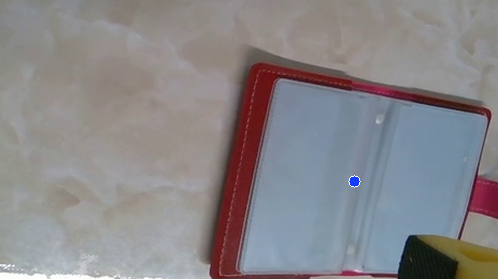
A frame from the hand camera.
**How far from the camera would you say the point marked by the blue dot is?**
Roughly 0.214 metres.

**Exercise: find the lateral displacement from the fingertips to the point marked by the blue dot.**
0.081 metres to the right.

